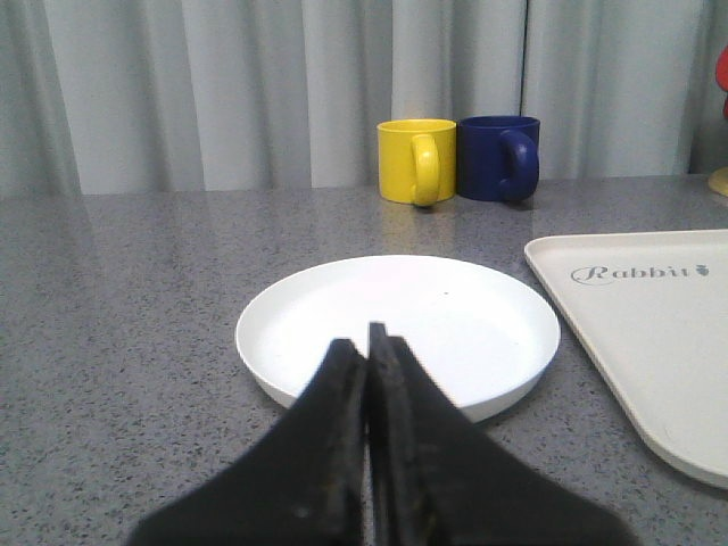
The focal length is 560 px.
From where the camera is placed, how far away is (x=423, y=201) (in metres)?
0.575

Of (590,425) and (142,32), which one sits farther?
(142,32)

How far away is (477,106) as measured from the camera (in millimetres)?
669

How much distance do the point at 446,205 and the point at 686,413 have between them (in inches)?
14.39

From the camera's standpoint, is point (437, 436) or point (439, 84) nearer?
point (437, 436)

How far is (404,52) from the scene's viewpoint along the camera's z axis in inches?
25.23

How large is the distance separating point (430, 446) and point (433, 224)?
0.474m

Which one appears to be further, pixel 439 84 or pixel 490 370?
pixel 439 84

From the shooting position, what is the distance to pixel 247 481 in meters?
0.067

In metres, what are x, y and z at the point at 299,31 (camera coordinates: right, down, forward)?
(-0.075, -0.249, 0.644)

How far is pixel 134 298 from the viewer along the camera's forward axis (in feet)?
1.353

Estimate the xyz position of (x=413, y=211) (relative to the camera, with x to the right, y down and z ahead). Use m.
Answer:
(0.051, -0.039, 0.590)

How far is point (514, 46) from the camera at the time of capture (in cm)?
63.9

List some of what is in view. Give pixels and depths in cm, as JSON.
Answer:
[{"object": "white plate", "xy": [398, 324], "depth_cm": 36.3}]

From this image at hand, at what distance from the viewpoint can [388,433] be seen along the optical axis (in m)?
0.090

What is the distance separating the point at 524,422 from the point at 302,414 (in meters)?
0.208

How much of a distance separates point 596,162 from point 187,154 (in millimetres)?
511

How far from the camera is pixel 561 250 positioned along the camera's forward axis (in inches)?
18.07
